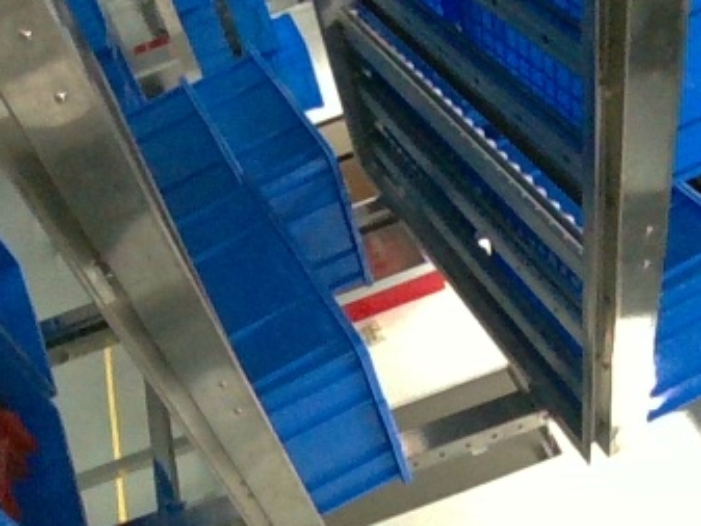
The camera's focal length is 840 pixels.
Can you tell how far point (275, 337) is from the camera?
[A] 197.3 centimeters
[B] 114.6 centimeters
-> [B]
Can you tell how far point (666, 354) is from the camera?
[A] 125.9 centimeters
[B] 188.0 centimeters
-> [A]
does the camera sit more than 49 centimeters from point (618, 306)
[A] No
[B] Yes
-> [B]
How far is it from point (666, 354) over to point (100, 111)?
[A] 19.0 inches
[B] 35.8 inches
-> [B]
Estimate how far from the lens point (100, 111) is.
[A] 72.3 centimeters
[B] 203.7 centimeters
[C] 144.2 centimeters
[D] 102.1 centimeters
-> [A]
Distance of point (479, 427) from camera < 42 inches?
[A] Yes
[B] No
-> [B]
